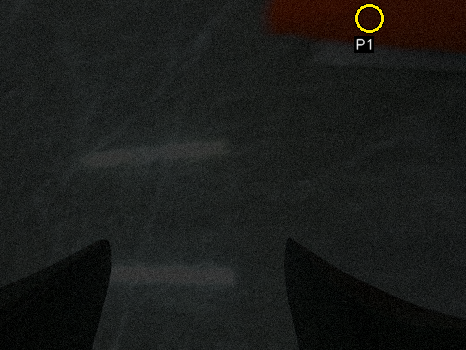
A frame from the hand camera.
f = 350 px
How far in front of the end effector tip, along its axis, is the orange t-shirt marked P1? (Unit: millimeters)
145 mm.

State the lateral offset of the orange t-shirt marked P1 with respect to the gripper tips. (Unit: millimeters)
104 mm to the right.

